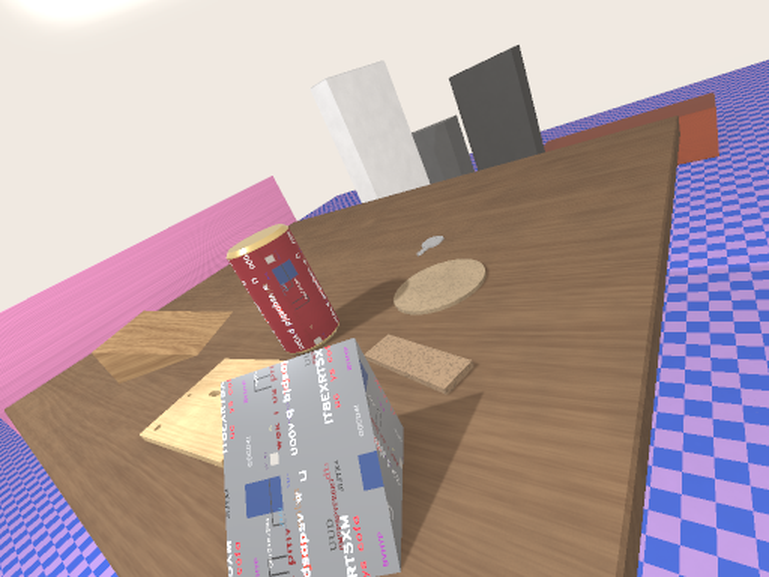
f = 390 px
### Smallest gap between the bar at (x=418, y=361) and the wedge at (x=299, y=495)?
3.6 centimeters.

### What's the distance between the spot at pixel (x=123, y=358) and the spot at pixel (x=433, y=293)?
44.1 centimeters.

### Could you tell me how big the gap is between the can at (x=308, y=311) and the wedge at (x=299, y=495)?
13.4 centimeters.

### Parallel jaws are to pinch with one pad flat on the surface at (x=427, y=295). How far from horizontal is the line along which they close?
90°.

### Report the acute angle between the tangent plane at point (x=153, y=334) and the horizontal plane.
23°.

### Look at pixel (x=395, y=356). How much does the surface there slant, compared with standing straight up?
90°.

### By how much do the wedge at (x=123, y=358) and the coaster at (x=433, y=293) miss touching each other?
29.4 centimeters.

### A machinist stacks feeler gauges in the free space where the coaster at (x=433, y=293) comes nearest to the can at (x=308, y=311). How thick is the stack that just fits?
6.3 centimeters.

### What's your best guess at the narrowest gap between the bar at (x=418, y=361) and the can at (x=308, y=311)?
7.2 centimeters.

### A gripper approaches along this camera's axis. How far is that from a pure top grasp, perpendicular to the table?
67°.

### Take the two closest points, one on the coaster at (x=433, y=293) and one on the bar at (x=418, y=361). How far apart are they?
3.7 centimeters.

